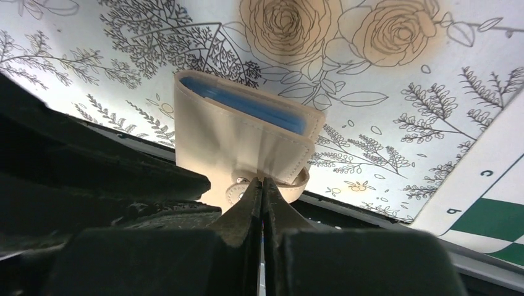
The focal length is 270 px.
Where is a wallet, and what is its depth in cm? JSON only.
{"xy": [241, 132], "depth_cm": 13.2}
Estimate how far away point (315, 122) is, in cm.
13.6
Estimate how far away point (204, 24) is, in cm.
11.7
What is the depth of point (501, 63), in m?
0.098
